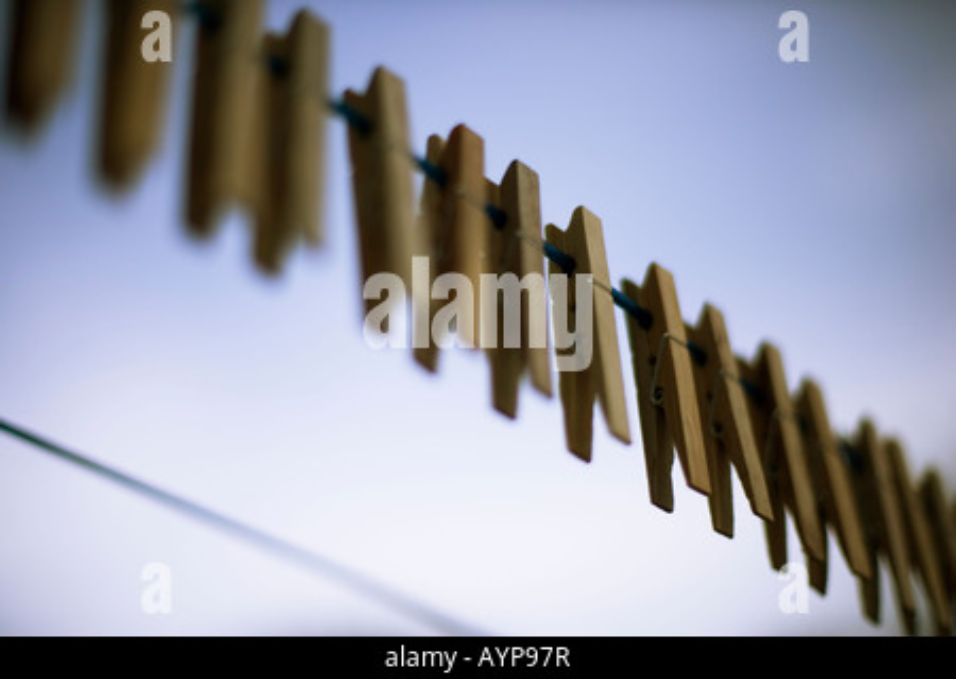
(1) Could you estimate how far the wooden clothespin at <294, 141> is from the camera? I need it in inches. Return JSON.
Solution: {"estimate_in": 14.2}
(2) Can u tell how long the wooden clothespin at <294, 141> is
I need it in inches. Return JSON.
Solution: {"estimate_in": 2.9}
